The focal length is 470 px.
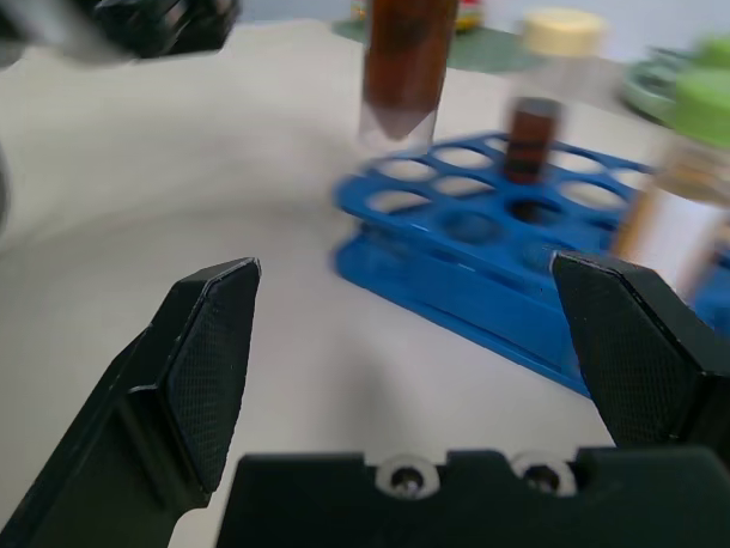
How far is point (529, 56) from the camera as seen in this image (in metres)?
0.201

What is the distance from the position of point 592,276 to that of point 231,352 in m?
0.067

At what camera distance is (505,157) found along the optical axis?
235 mm

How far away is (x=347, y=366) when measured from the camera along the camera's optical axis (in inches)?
7.67

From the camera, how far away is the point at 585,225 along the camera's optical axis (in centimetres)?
21.2

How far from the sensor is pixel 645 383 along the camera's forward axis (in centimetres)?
7.1

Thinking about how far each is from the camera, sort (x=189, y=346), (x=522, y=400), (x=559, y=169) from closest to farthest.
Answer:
(x=189, y=346) → (x=522, y=400) → (x=559, y=169)

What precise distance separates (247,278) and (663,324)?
0.072 metres

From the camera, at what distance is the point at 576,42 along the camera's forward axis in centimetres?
19.1

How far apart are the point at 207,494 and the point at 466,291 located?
146 mm

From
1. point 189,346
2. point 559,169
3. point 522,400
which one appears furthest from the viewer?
point 559,169

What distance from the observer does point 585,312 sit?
91mm

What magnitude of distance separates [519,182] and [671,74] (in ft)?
1.000

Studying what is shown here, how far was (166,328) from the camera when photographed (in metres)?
0.068

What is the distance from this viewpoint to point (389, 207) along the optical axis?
0.223 meters

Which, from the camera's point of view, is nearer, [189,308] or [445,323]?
[189,308]

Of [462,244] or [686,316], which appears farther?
[462,244]

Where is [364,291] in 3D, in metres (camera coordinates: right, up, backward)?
(0.000, -0.009, -0.234)

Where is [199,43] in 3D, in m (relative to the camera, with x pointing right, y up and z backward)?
(-0.048, 0.066, -0.134)

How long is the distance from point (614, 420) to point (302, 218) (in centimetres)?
22.1

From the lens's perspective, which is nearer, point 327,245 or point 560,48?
point 560,48

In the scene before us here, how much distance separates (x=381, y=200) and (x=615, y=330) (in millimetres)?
157

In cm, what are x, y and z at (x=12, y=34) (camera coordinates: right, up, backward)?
(-9.9, 6.7, -13.1)
